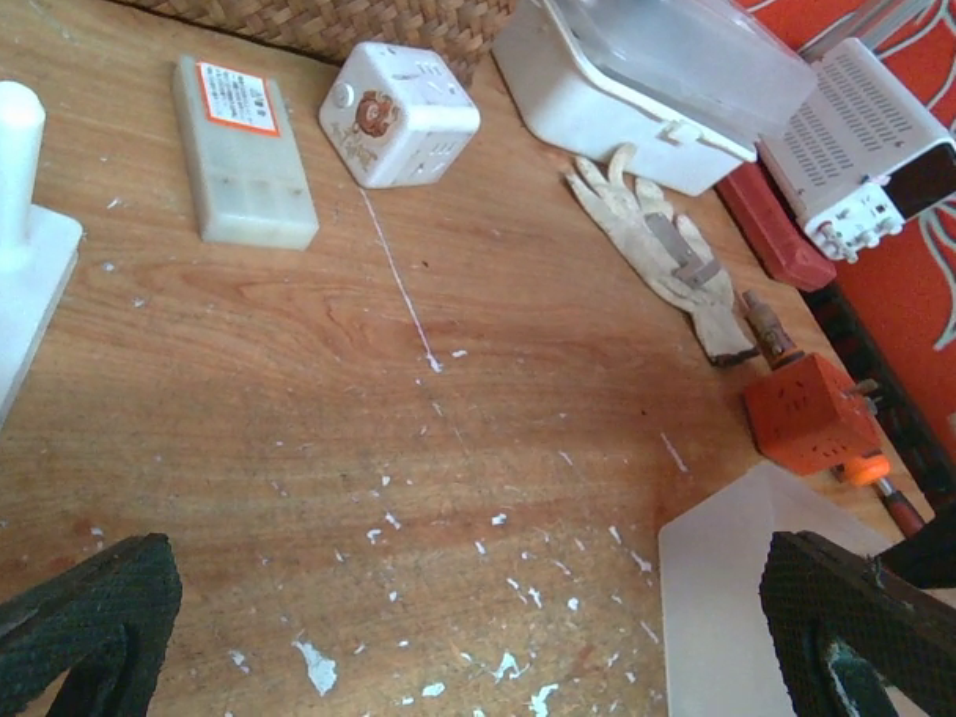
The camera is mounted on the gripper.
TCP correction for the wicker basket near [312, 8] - 8.6 centimeters left / 9.5 centimeters up.
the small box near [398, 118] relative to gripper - 3.5 centimeters left / 4.3 centimeters up / 24.7 centimeters forward.
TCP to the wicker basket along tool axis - 30.4 centimeters.
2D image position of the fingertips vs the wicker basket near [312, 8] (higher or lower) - Lower.
